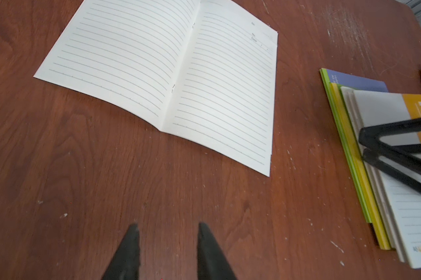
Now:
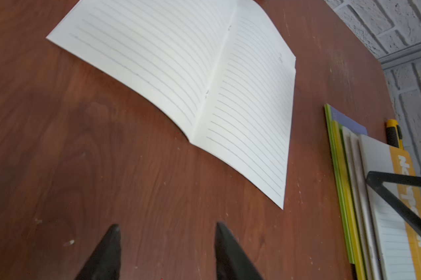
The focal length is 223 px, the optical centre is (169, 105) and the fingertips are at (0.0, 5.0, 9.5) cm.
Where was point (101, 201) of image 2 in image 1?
[85, 185]
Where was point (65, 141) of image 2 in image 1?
[54, 145]
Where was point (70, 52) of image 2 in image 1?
[51, 82]
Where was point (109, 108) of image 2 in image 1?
[86, 116]
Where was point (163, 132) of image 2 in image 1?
[134, 127]
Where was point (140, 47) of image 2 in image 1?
[105, 66]
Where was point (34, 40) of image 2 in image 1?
[25, 80]
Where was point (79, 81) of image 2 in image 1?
[61, 101]
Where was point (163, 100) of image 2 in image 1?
[129, 103]
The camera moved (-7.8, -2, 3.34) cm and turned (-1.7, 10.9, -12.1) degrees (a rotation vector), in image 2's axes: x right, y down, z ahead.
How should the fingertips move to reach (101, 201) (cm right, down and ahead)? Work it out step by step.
Same point in image 1: (85, 185)
Lens distortion: small
With the camera's turn undone = (85, 185) rotated by (1.7, -10.9, 12.1) degrees = (17, 160)
Parallax in x = 17 - 101 = -84 px
Pixels from centre = 17 - 169 = -152 px
Depth = (focal length * move right - pixels from centre * move ahead) / parallax = (223 * (-7.8) - (-152) * 3.34) / (-84) = (-1739.4 - (-507.68)) / (-84) = -1231.72 / (-84) = 14.7 cm
Right of the camera: about -4.5 cm
Down from the camera: about 5.9 cm
Offset = (right, down, depth) - fingertips = (-4.5, 5.9, 14.7) - (0.0, 5.0, 9.5) = (-4.5, 0.9, 5.2) cm
Between the fingers? no
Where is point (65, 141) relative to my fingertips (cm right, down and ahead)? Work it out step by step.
Same point in image 1: (54, 145)
Lens distortion: small
With the camera's turn undone = (54, 145) rotated by (1.7, -10.9, 12.1) degrees = (-12, 110)
Parallax in x = -12 - 65 = -77 px
Pixels from centre = -12 - 169 = -181 px
Depth = (focal length * move right - pixels from centre * move ahead) / parallax = (223 * (-7.8) - (-181) * 3.34) / (-77) = (-1739.4 - (-604.54)) / (-77) = -1134.86 / (-77) = 14.7 cm
Right of the camera: about -6.9 cm
Down from the camera: about 2.2 cm
Offset = (right, down, depth) - fingertips = (-6.9, 2.2, 14.7) - (0.0, 5.0, 9.5) = (-6.9, -2.8, 5.2) cm
Between the fingers? no
